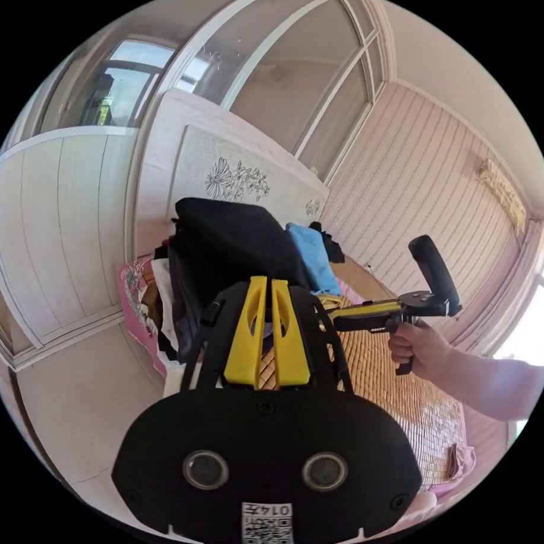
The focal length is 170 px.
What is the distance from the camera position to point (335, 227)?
7.103 ft

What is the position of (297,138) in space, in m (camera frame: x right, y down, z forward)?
(0.194, -1.027, 1.042)

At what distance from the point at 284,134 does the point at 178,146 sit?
2.628 ft

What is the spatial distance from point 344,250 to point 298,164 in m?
1.418

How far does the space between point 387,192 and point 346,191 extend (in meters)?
0.538

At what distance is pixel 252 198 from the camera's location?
2.991 feet

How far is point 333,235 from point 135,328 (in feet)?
7.616

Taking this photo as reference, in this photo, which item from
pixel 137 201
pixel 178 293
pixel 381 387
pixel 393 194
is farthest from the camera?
pixel 393 194

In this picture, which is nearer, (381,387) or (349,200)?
(381,387)

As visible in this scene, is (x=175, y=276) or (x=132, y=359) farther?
(x=132, y=359)

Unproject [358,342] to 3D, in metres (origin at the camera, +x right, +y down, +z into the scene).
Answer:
(0.435, 0.351, 0.735)

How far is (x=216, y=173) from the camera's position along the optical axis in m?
0.628

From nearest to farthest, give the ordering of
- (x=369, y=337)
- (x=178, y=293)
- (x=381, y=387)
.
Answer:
(x=178, y=293) < (x=381, y=387) < (x=369, y=337)

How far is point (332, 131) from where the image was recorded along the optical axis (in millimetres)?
1321

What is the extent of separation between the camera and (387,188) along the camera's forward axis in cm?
166.9

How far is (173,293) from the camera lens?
0.881 ft

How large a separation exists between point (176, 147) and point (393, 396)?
4.447ft

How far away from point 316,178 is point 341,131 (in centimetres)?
80.8

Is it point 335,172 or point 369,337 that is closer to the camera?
point 369,337

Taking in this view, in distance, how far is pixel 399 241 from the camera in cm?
177.6

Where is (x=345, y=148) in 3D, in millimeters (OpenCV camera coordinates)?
(955, -1629, 1731)

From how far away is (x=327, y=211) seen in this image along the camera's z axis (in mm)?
2167

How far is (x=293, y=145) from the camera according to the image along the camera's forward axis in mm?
1070
